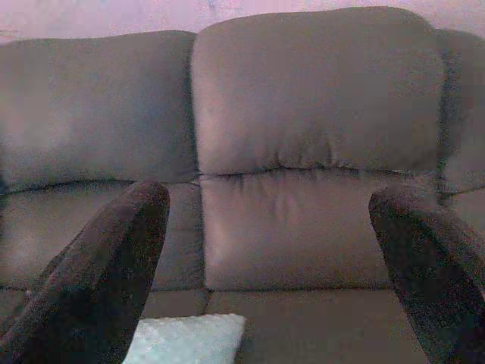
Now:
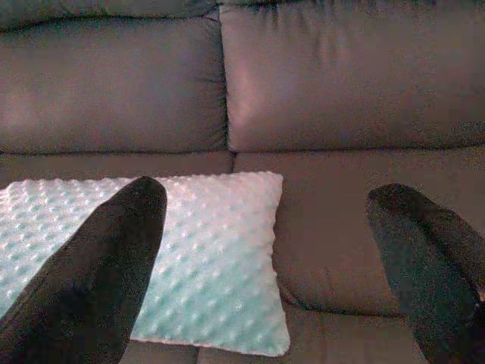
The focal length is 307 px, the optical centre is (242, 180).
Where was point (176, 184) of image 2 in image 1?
[149, 327]
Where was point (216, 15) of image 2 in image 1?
[197, 182]
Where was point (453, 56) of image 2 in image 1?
hidden
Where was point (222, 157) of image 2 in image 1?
[198, 294]
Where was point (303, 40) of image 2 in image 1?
[262, 203]
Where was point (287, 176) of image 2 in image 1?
[251, 315]
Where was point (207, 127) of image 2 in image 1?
[186, 268]
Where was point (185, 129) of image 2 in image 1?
[167, 270]
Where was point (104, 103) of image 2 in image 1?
hidden
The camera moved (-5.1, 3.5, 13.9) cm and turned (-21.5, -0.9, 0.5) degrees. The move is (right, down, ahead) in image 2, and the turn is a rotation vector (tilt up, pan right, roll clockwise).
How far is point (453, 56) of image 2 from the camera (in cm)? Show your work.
Match in image 1: hidden, so can't triangulate
Depth by eye ≈ 51.7 cm
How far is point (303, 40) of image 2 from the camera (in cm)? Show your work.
Match in image 1: (262, 203)
Lens distortion: small
Without the rotation = (262, 203) rotated by (21.5, 0.9, -0.5) degrees = (268, 85)
Parallax in y = 85 - 40 = 45 px
Pixels from centre = 85 - 180 = -95 px
Depth = (focal length * move down - pixels from centre * move ahead) / parallax = (307 * 3.5 - (-95) * 13.9) / 45 = (1074.5 - (-1320.5)) / 45 = 2395 / 45 = 53.2 cm
